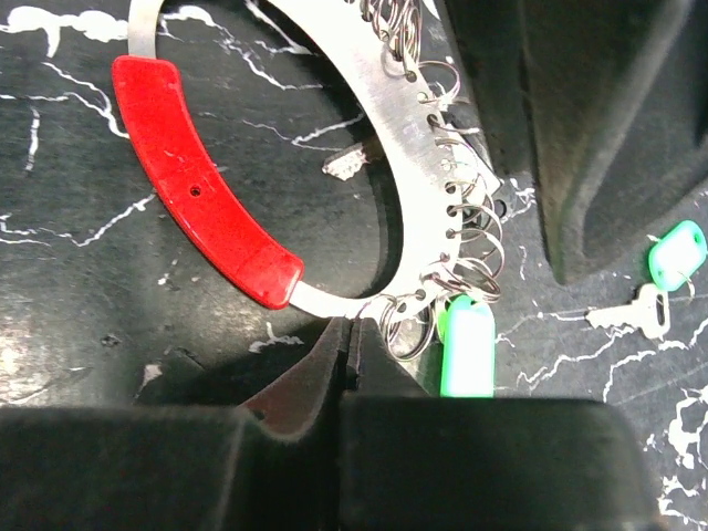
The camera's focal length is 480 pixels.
Prompt: How far is the spot at [460, 190] from me, looking through this camera? (Unit: meters) Digits only.
Response: 0.169

Prompt: Compute the depth of the spot at [314, 188] in camera coordinates. (Unit: meters) Digits only.
Response: 0.156

Prompt: How far from the camera would you say the spot at [157, 404] is? (Unit: meters) Digits only.
Response: 0.132

